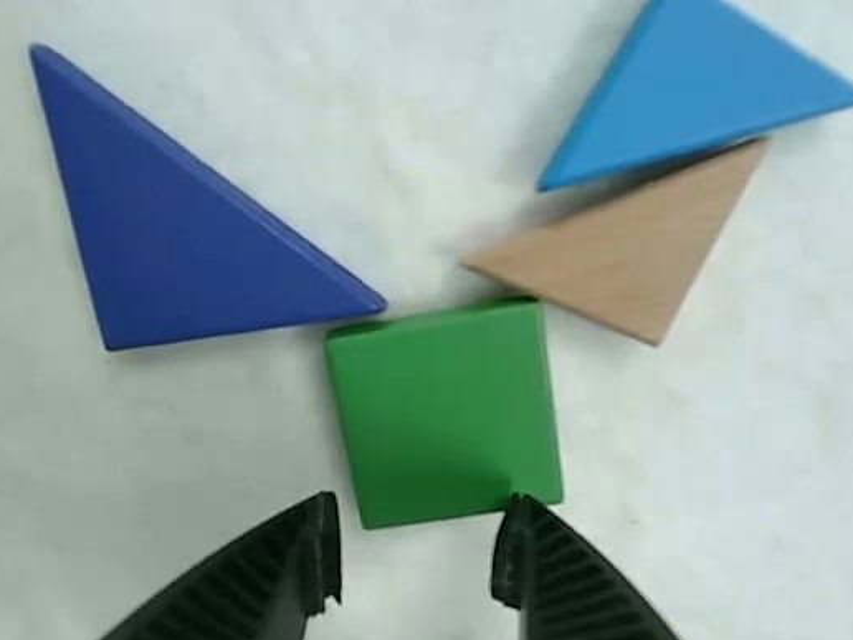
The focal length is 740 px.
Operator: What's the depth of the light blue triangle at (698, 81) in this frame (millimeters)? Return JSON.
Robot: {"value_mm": 104}
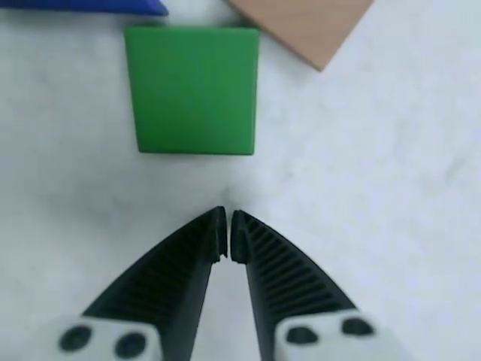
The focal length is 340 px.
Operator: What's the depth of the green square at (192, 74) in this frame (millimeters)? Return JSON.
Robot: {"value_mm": 94}
